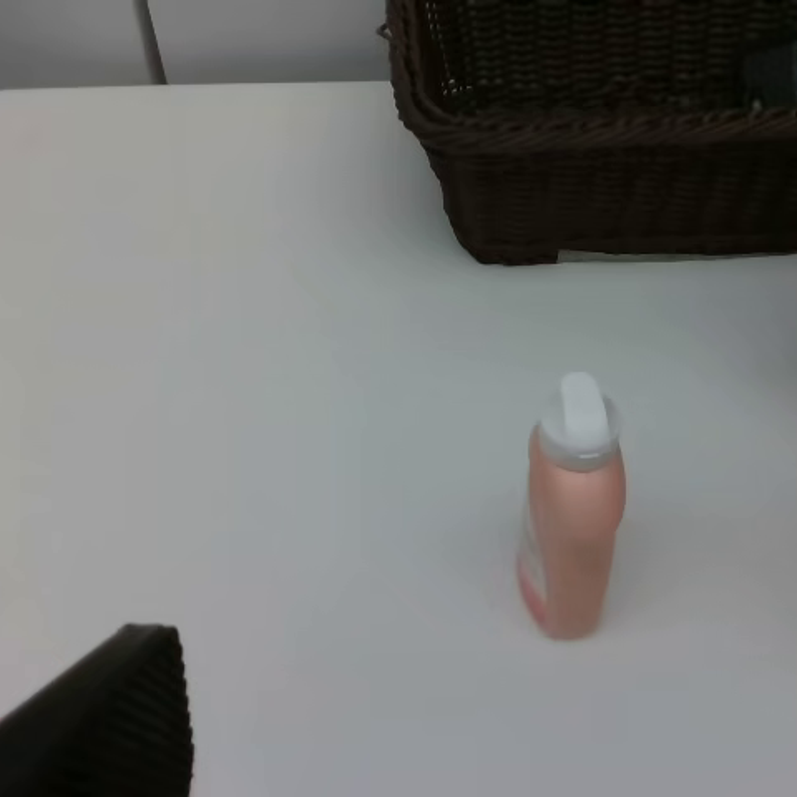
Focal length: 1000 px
**To get the dark brown basket at [581, 125] more centred, should the arm rotate the camera a bit left?**
no

**To centre the dark brown basket at [581, 125] in view, should the wrist camera pan right or left?**
right

